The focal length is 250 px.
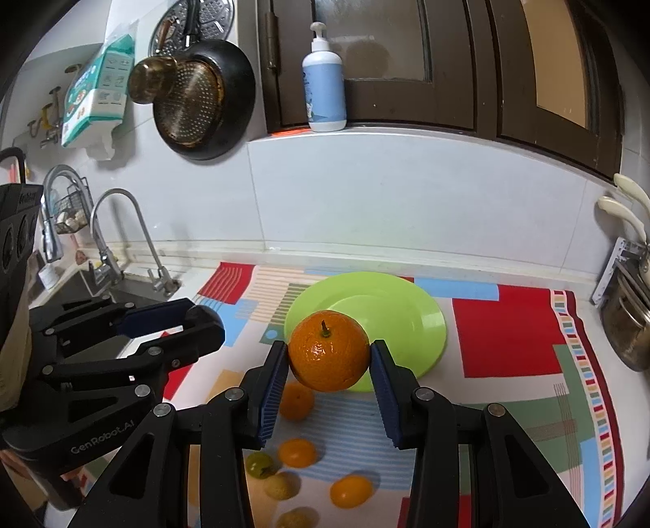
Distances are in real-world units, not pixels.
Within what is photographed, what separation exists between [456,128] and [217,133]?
0.377 m

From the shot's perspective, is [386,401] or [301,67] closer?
[386,401]

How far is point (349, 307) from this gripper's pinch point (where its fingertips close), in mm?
241

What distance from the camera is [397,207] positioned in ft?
1.172

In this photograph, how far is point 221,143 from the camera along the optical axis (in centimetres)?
32.8

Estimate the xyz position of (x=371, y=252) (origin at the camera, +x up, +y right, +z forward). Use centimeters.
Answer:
(4.5, 7.2, 41.0)

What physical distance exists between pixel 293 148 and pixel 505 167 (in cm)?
32.1

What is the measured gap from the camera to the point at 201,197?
422 mm

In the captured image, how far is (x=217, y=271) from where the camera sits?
459 mm

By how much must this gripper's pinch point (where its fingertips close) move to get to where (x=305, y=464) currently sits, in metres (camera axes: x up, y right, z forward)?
(-0.131, -0.022, 0.052)

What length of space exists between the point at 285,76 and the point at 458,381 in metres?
0.525

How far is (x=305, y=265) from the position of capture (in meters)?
0.439

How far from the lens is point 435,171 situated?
0.309 m

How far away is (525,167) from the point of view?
0.848 feet

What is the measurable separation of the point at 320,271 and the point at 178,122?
0.362 meters

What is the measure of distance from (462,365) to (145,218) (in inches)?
28.16

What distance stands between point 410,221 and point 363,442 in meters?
0.310

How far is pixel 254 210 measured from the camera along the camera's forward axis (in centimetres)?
41.7

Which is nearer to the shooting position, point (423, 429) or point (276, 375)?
point (423, 429)

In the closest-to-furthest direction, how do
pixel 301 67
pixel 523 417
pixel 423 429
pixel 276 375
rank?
pixel 423 429
pixel 276 375
pixel 523 417
pixel 301 67

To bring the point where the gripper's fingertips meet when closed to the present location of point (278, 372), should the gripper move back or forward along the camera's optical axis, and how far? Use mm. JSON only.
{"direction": "back", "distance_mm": 36}

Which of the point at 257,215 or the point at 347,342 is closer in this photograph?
the point at 347,342

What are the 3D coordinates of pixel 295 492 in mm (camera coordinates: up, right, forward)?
(-198, -31, 169)

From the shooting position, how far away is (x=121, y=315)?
115 mm

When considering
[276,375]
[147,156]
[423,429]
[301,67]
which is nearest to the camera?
[423,429]

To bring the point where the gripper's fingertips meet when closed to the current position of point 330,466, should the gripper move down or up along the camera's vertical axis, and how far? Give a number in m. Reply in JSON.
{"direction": "down", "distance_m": 0.143}

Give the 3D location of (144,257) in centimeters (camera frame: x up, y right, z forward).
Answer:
(6.1, -50.5, 54.9)
